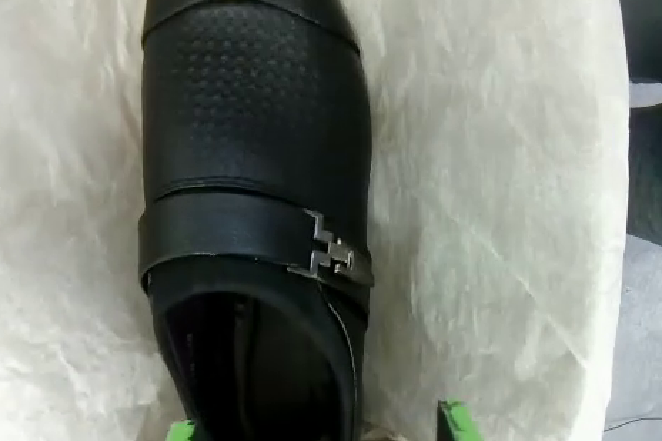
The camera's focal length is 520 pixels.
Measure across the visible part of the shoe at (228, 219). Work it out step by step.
Physical size ≈ 8.5 cm
Opposite edges: (141, 219), (365, 219)
Size in the image = 365 - 141 = 224 px
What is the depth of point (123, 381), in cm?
19.9
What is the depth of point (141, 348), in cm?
20.2
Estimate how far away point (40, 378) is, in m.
0.173
